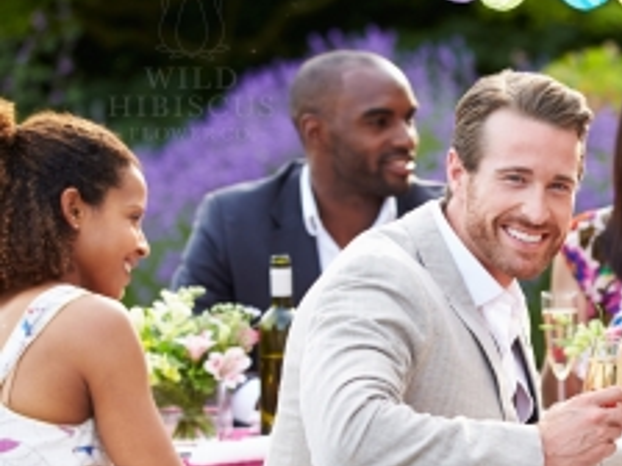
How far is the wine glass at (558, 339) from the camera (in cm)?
658.0
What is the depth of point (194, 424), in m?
6.665
